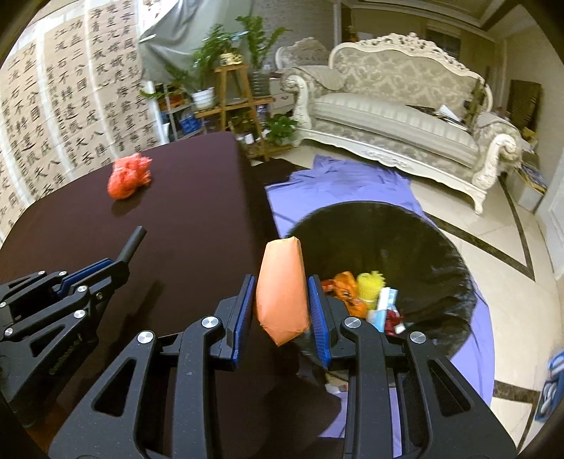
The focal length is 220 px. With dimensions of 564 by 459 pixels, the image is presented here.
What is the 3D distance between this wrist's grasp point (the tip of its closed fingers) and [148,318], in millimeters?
107

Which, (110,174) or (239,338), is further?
(110,174)

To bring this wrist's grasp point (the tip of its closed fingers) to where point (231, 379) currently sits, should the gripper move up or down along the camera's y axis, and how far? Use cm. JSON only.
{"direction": "down", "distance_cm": 5.4}

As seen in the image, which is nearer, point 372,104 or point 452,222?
point 452,222

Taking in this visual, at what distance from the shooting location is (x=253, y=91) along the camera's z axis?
125.4 centimetres

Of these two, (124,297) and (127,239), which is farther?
(127,239)

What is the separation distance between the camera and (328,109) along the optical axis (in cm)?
138.2

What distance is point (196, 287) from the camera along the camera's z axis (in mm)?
153

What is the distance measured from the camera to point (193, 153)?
341 millimetres

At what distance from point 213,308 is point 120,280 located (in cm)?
7.4

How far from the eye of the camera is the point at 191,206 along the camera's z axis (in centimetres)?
22.7

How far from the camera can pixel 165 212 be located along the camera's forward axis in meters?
0.221

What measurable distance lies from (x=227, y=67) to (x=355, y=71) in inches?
48.30

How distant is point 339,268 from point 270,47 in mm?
1559

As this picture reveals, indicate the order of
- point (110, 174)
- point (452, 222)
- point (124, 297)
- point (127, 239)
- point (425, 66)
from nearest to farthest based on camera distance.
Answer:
point (124, 297), point (127, 239), point (110, 174), point (452, 222), point (425, 66)

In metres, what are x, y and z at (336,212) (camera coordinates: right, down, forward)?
(0.081, -0.026, 0.326)

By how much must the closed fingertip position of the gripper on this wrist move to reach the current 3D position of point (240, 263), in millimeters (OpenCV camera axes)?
(-35, -9, 40)

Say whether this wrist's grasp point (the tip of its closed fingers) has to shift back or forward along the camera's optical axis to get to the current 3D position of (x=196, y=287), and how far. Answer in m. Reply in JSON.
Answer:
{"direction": "forward", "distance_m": 0.024}

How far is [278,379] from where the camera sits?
0.108 meters

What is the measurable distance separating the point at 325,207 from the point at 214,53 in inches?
54.13

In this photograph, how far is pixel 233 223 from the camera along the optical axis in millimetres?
204

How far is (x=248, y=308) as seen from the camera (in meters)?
0.092

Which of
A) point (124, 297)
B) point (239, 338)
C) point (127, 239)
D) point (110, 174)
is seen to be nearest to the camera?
point (239, 338)

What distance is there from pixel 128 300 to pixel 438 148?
1534mm

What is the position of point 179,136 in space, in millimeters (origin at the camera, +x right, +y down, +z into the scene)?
(-786, -698, 1399)

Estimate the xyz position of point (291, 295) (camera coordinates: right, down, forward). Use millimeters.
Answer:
(4, 33, 103)

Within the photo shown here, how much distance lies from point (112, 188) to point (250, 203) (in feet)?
0.658
